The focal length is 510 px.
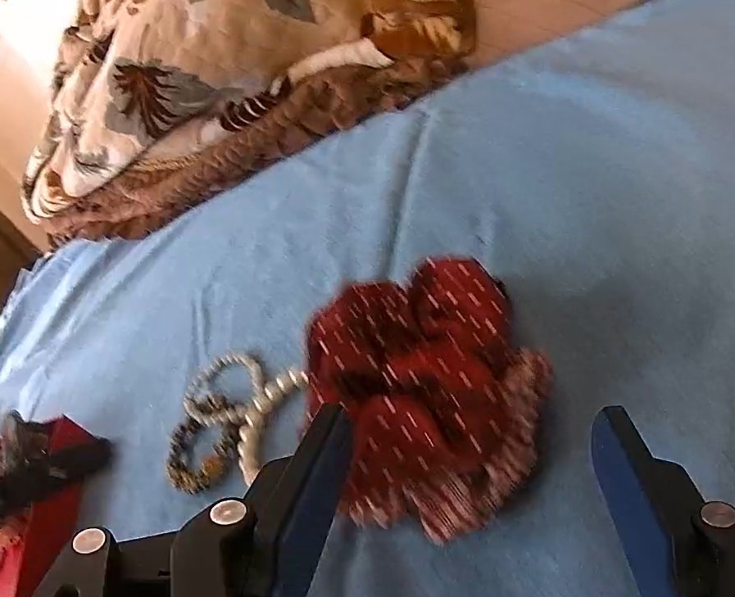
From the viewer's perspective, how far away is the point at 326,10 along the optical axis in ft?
1.25

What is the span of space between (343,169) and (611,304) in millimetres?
252

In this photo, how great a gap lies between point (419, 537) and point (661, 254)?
14.6 centimetres

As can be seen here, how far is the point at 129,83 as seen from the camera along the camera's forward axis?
43.3 cm

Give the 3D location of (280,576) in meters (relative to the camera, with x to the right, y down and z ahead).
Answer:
(-0.015, 0.042, 0.068)

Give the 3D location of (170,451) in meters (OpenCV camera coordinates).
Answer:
(-0.126, 0.094, 0.290)

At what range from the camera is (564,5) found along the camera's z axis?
1.135 ft

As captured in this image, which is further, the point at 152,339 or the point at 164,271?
the point at 164,271

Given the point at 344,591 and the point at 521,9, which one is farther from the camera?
the point at 521,9

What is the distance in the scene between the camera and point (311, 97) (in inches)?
16.92

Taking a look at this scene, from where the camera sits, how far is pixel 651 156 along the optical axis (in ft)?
0.69

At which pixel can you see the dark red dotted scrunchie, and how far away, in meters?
(430,389), 0.139 meters

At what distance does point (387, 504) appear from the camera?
0.16m

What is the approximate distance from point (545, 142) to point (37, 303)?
78.1 cm

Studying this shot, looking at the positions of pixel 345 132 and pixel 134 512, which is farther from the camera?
pixel 345 132

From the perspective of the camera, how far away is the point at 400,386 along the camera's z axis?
145mm

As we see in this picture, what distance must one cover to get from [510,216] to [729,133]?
0.12 m

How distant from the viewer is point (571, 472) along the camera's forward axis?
151 mm
